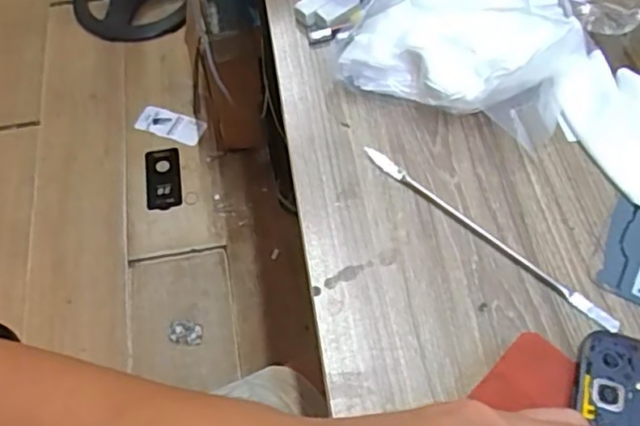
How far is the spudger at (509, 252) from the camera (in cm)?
36.1
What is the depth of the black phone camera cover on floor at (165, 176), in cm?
131.5
